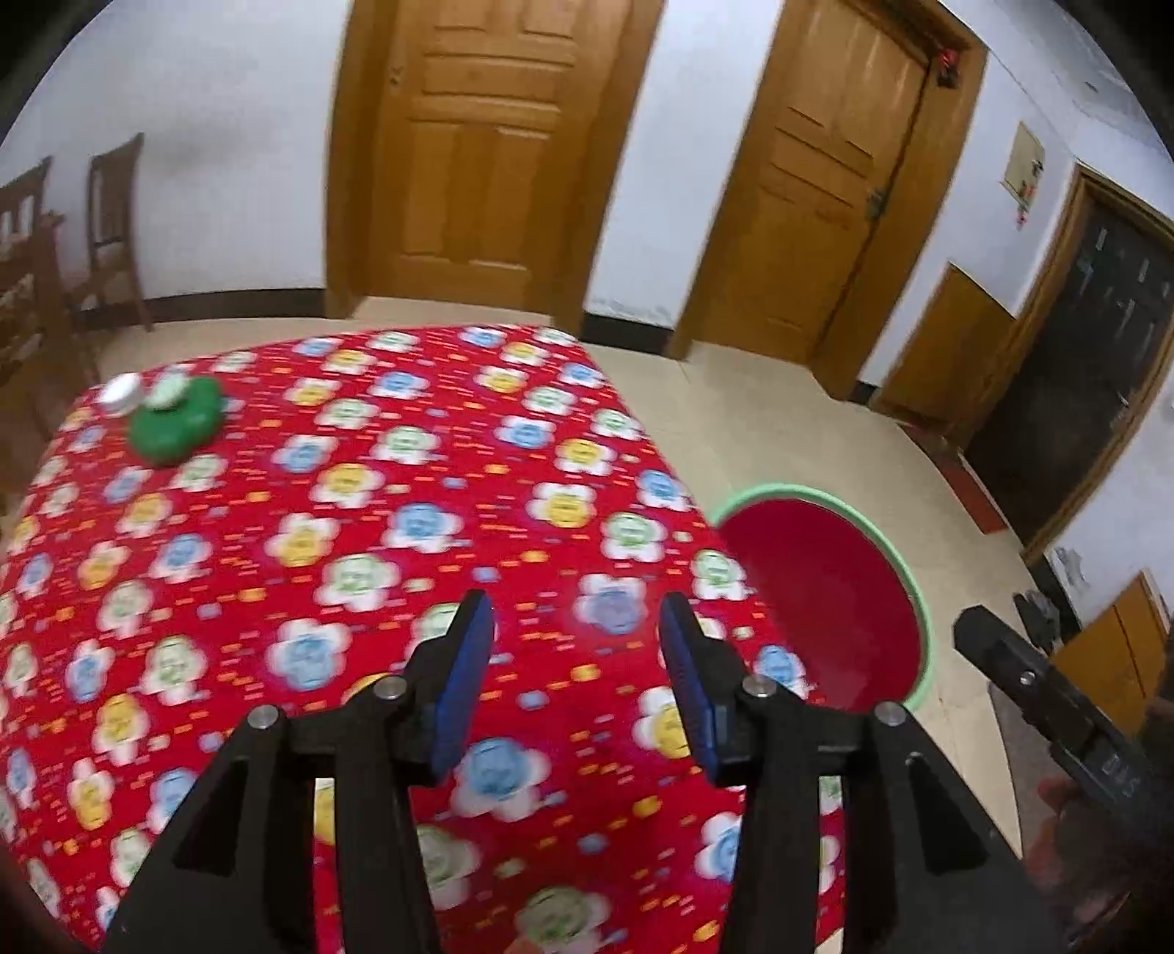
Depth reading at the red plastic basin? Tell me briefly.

Depth: 42.0 cm.

